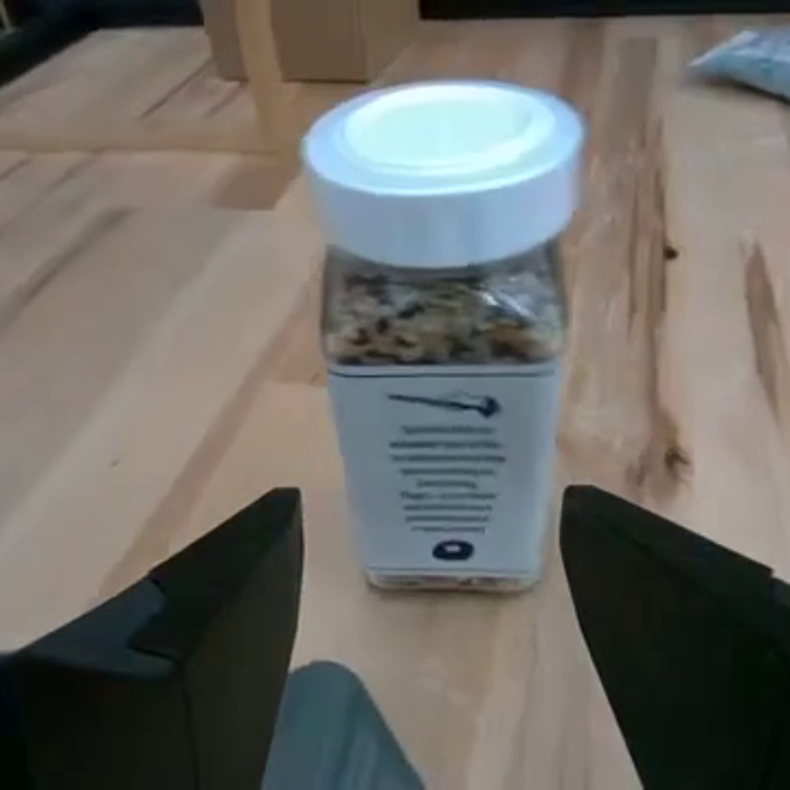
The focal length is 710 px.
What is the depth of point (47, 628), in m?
0.18
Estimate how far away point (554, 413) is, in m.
0.13
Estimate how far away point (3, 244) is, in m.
0.34
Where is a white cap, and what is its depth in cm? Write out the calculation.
Pixel: (439, 156)
Edge pixels: (310, 174), (578, 174)
Size in the image = 578 - 310 = 268 px
True size ≈ 4.2 cm
Distance from the camera = focal length * true size / size in the image = 710 * 4.2 / 268 = 11.1 cm
